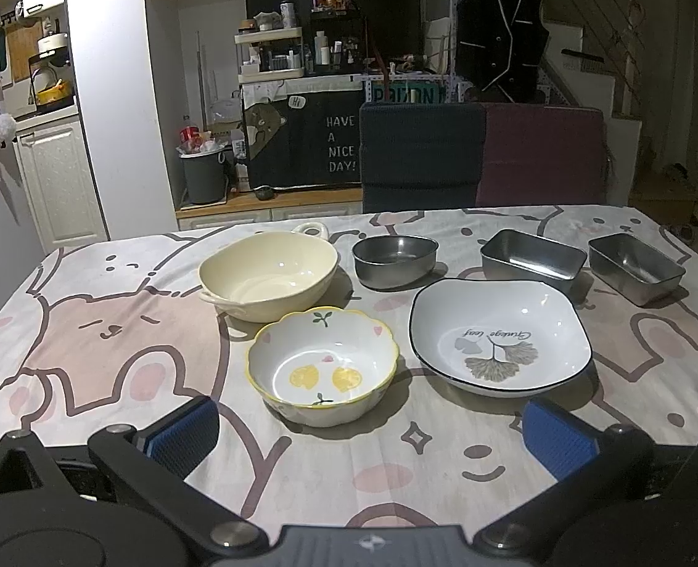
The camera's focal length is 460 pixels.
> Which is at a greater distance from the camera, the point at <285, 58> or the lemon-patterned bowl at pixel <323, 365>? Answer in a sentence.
The more distant is the point at <285, 58>.
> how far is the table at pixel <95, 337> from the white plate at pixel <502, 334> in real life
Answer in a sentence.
The distance is about 0.52 m.
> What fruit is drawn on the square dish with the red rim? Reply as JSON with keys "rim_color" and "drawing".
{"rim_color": "black, not red", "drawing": "ginkgo leaves, not fruit"}
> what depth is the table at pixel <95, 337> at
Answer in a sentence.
The camera is 0.55 m from the table at pixel <95, 337>.
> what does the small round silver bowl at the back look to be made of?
It looks like stainless steel.
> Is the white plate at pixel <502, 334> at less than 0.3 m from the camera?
no
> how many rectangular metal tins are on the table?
two
